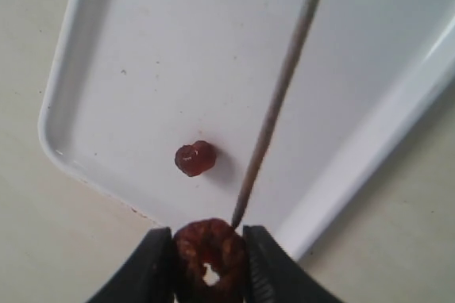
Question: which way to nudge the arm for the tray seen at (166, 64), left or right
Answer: Left.

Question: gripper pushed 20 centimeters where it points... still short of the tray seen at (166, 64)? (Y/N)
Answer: N.

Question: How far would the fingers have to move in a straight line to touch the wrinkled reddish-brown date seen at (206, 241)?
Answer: 1 centimeter.

